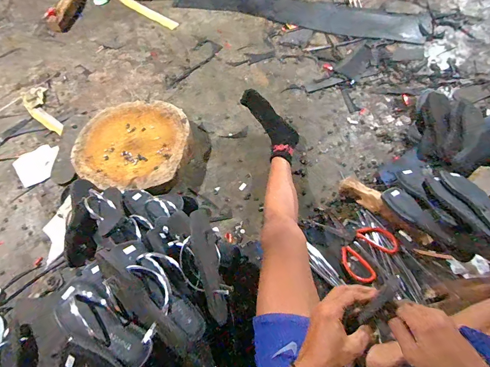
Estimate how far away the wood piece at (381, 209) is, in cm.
82.1
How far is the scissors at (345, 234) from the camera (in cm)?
78.9
